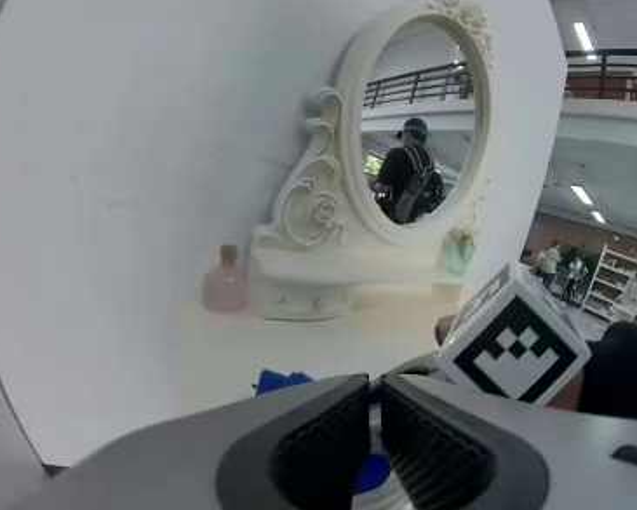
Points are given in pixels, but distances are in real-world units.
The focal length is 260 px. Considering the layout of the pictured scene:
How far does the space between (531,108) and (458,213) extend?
2.008 ft

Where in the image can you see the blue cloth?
[284,382]

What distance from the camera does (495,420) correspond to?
58mm

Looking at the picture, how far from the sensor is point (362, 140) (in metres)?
0.554

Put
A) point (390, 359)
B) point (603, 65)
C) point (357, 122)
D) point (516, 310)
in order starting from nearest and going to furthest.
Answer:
point (516, 310) < point (390, 359) < point (357, 122) < point (603, 65)

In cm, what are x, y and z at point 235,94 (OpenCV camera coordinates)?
(-16.7, -29.6, 45.4)

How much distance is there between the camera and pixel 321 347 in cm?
41.3

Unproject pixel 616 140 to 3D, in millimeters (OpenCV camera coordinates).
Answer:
(2964, -1195, 1442)

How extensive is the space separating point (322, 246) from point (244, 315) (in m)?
0.219

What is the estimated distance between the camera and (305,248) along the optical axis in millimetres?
557

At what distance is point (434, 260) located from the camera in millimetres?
739

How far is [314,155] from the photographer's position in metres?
0.499

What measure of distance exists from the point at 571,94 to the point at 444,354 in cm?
404.9

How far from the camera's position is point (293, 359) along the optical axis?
0.371 m

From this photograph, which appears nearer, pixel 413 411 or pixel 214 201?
pixel 413 411

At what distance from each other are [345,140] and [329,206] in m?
0.137

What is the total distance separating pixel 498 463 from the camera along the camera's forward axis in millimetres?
42

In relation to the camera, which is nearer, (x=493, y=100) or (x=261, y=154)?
(x=261, y=154)
